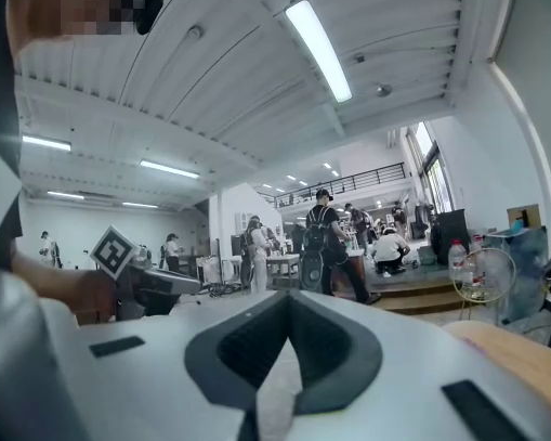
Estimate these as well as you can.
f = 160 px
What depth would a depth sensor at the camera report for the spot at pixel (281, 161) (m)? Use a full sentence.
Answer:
The spot at pixel (281, 161) is at a depth of 3.17 metres.
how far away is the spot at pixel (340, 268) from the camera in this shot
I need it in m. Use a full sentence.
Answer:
From where the picture was taken, the spot at pixel (340, 268) is about 2.04 metres away.
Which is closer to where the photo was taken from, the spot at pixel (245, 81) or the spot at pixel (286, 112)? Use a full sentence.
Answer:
Of the spot at pixel (245, 81) and the spot at pixel (286, 112), the shallower in depth is the spot at pixel (245, 81).
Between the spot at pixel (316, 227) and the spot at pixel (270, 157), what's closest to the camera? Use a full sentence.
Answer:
Of the spot at pixel (316, 227) and the spot at pixel (270, 157), the camera is closer to the spot at pixel (316, 227).
